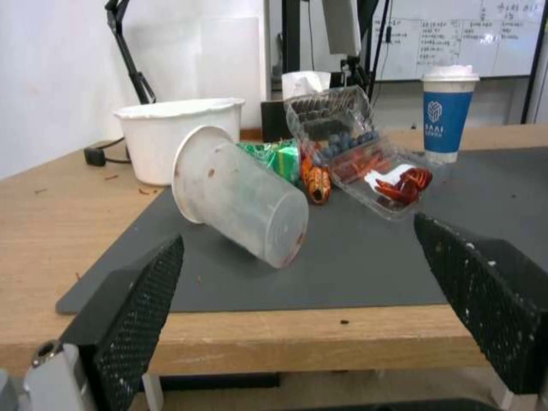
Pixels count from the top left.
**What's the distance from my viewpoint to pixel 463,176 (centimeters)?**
44.6cm

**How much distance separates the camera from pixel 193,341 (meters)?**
0.195m

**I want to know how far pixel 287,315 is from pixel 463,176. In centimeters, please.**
39.2cm

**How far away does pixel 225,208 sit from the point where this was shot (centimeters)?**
26.0cm

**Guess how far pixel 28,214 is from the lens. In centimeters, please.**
39.2cm

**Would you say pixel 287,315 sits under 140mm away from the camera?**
no

